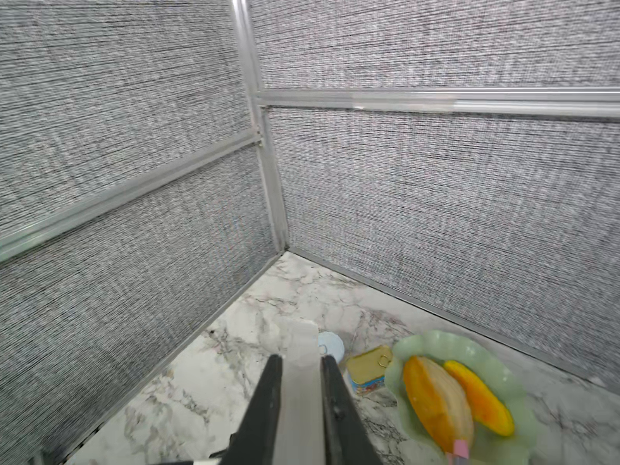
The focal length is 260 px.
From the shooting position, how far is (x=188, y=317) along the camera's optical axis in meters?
0.73

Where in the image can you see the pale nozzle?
[298, 389]

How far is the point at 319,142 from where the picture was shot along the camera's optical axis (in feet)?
2.17

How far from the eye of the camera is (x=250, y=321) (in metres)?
0.70

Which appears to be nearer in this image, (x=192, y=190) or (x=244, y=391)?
(x=244, y=391)

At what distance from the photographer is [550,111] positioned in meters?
0.37

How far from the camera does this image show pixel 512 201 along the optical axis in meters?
0.46

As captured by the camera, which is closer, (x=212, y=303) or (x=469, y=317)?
(x=469, y=317)

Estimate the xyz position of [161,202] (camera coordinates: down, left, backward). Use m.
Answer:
(-0.064, 0.341, -0.583)

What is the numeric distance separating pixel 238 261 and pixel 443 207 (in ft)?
1.95

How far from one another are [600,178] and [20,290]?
92.6 centimetres

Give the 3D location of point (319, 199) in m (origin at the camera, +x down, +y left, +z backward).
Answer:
(-0.090, -0.026, -0.754)

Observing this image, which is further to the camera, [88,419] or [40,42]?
[88,419]

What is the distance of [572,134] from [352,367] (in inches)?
20.02

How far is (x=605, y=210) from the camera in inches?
15.45

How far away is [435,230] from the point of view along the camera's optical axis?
586mm

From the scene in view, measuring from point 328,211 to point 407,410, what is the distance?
47.0 centimetres

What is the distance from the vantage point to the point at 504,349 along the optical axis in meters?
0.59
